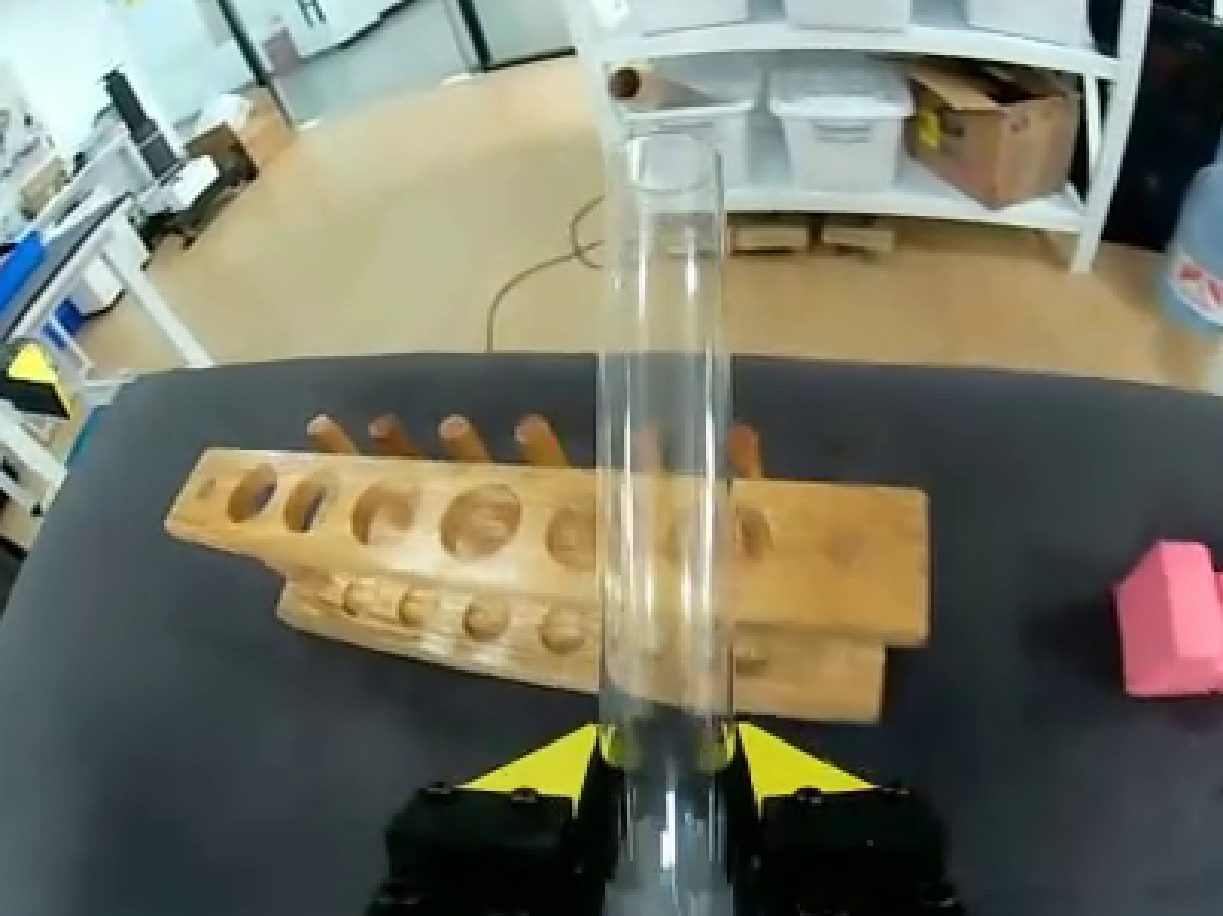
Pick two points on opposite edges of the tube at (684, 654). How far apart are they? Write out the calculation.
Real size ≈ 2.0 cm
Edge pixels: (603, 654), (731, 654)
Apparent size = 731 - 603 = 128 px
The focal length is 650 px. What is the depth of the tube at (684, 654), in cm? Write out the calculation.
Depth = focal length * real size / apparent size = 650 * 2.0 / 128 = 10.2 cm
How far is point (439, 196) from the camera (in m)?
2.004
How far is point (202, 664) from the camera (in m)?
0.236
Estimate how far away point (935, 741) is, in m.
0.186
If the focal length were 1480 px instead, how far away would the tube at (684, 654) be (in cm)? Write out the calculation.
Depth = focal length * real size / apparent size = 1480 * 2.0 / 128 = 23.1 cm
